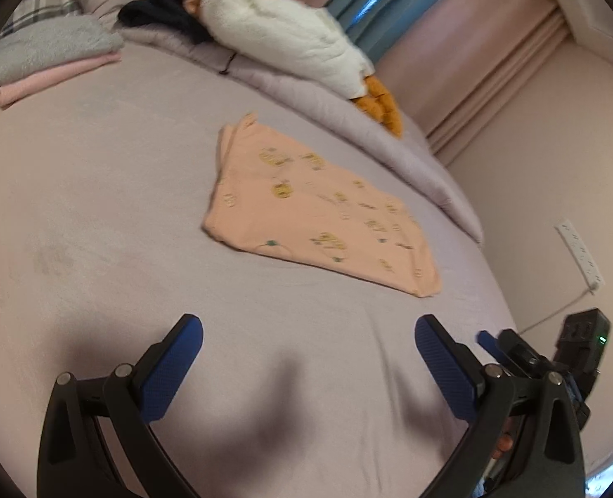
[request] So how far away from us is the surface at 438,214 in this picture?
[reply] 719 millimeters
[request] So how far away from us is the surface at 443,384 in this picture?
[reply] 77 millimeters
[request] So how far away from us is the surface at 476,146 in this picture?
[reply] 1359 millimeters
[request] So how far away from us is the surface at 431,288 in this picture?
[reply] 365 millimeters
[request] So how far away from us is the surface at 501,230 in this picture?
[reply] 1126 millimeters
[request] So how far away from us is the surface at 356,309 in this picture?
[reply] 256 millimeters
